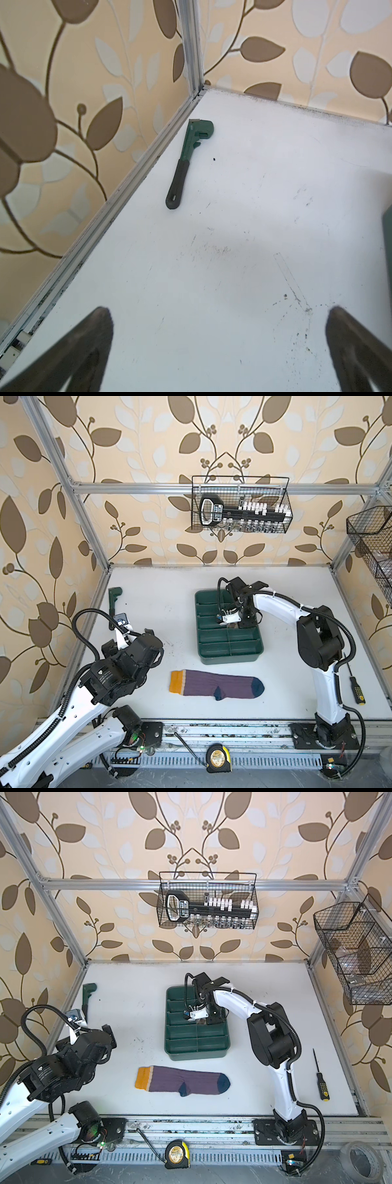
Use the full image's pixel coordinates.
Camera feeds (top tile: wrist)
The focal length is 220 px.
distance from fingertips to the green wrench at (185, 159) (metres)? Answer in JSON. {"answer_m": 0.381}
